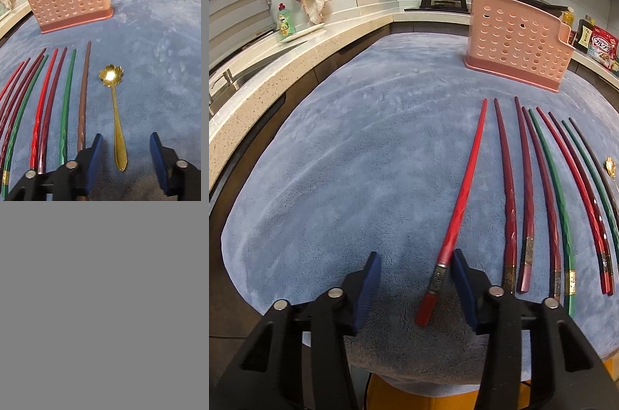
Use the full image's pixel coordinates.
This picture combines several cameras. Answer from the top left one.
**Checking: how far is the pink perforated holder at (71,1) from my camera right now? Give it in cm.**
~24.1 centimetres

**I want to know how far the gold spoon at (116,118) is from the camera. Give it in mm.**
~143 millimetres

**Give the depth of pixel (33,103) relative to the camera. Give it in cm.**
~18.6 centimetres

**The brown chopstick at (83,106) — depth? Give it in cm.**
~15.8 centimetres

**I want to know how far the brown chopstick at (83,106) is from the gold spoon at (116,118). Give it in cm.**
~4.0 centimetres

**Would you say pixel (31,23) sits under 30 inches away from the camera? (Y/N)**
Y

